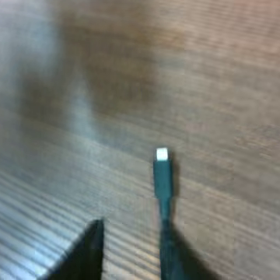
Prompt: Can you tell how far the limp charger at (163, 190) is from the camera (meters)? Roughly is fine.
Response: Around 0.15 meters.

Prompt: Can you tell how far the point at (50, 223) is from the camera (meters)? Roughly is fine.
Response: Around 0.18 meters.

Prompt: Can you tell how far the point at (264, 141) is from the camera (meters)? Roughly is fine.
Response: Around 0.15 meters.

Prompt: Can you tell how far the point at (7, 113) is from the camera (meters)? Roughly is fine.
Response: Around 0.20 meters.

